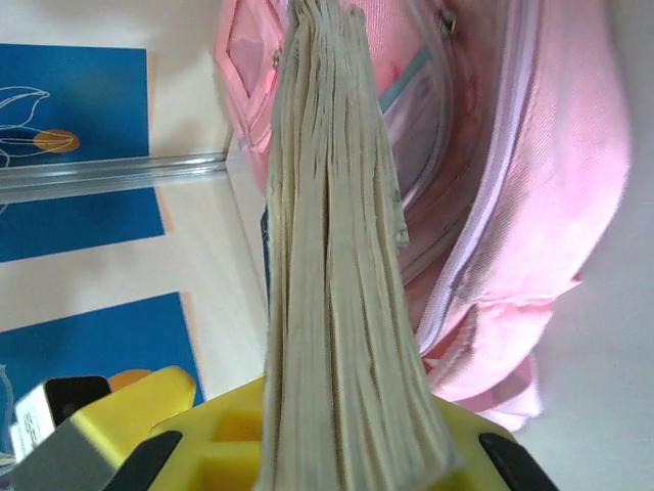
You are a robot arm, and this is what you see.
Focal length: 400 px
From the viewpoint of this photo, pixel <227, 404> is 72 millimetres away.
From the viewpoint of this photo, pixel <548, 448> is 233 millimetres away.
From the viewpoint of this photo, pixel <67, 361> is 599 millimetres away.
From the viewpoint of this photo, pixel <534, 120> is 143 millimetres away.
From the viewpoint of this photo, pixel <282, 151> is 78 millimetres away.
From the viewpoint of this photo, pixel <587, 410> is 208 millimetres away.
